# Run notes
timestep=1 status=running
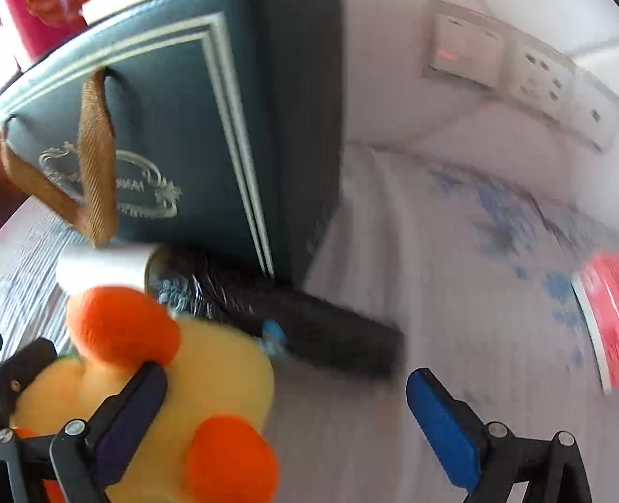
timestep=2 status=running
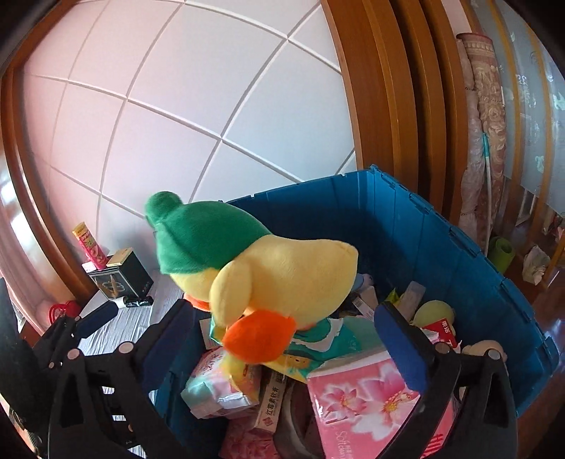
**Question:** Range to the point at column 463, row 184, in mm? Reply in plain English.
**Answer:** The scene depth at the point at column 463, row 184 is 602 millimetres.

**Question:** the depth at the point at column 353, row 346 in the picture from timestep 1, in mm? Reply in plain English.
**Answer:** The camera sees the point at column 353, row 346 in the picture from timestep 1 at a depth of 145 millimetres.

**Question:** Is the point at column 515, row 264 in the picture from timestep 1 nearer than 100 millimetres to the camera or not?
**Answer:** No

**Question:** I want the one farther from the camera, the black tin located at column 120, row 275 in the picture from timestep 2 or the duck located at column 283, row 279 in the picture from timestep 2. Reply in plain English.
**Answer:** Comparing the black tin located at column 120, row 275 in the picture from timestep 2 with the duck located at column 283, row 279 in the picture from timestep 2, the object at greater depth is the black tin.

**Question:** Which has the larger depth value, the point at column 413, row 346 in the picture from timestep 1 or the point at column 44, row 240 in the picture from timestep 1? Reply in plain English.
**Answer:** Between the point at column 44, row 240 in the picture from timestep 1 and the point at column 413, row 346 in the picture from timestep 1, the one that lies farther from the camera is the point at column 44, row 240 in the picture from timestep 1.

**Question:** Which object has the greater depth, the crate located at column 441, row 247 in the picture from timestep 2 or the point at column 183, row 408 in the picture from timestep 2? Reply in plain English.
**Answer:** When the crate located at column 441, row 247 in the picture from timestep 2 and the point at column 183, row 408 in the picture from timestep 2 are compared by camera distance, the farther is the crate located at column 441, row 247 in the picture from timestep 2.

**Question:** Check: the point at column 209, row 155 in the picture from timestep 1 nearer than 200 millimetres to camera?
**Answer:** Yes

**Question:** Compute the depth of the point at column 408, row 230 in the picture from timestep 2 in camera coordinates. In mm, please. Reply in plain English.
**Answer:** The image puts the point at column 408, row 230 in the picture from timestep 2 at a depth of 348 millimetres.

